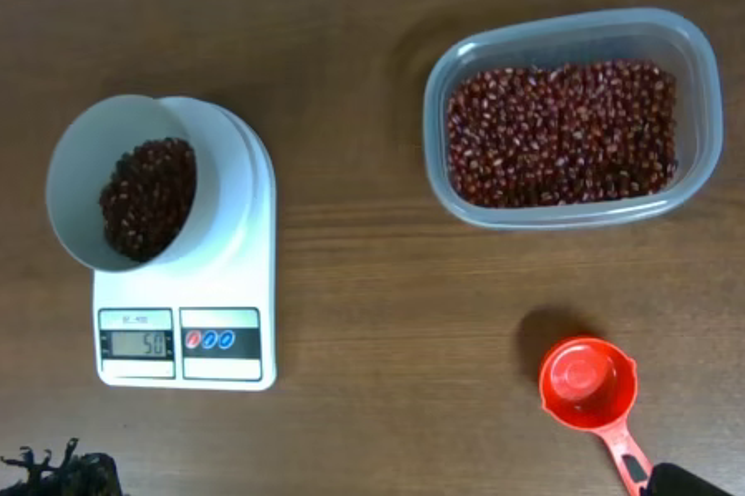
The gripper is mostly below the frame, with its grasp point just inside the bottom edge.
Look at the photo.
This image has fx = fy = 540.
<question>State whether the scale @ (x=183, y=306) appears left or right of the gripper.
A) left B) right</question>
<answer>A)</answer>
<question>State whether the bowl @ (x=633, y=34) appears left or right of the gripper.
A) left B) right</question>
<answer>B)</answer>
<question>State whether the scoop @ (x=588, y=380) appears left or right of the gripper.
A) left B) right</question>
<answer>B)</answer>
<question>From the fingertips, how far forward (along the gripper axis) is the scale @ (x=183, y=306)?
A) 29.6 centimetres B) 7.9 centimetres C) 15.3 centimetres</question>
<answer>A)</answer>
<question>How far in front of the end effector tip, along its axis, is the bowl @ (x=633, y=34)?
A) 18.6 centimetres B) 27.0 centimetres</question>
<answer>B)</answer>
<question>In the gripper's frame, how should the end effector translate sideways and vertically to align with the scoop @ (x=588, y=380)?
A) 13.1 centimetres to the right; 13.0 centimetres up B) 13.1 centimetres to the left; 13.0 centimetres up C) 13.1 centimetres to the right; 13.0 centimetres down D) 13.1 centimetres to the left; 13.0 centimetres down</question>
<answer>C)</answer>
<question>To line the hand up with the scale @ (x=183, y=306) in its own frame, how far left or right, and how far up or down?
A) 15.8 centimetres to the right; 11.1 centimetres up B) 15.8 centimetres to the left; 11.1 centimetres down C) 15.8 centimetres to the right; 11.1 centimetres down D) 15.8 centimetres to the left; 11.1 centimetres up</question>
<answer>B)</answer>
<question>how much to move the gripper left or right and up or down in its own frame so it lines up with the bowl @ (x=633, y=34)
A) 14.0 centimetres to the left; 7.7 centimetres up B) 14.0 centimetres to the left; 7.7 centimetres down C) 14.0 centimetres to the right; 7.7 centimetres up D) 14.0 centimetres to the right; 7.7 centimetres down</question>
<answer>C)</answer>
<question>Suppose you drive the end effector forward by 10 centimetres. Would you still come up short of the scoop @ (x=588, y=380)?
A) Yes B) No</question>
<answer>A)</answer>
